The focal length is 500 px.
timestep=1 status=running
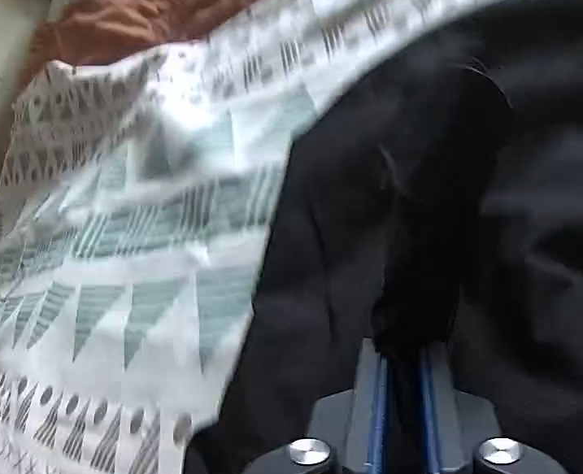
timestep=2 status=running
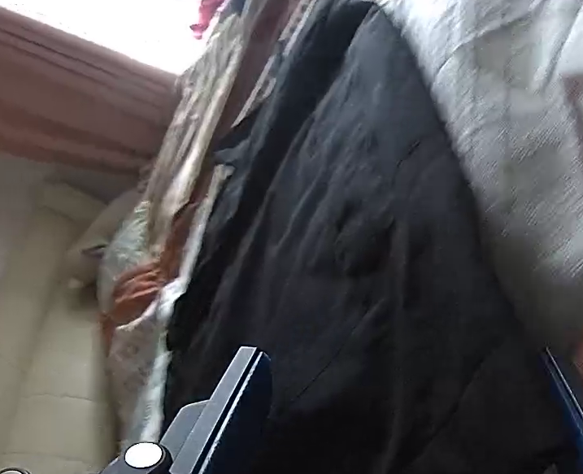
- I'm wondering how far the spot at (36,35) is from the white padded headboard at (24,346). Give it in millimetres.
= 1149
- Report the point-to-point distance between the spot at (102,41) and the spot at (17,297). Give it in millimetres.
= 1039
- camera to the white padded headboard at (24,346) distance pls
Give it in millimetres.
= 1577
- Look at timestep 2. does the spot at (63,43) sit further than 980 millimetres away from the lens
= Yes
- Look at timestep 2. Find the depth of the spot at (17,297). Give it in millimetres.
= 1733
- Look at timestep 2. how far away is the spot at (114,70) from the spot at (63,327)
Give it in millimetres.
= 973
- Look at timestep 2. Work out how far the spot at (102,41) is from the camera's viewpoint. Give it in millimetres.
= 1884
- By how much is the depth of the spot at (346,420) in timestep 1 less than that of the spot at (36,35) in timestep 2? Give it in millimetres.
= 1640
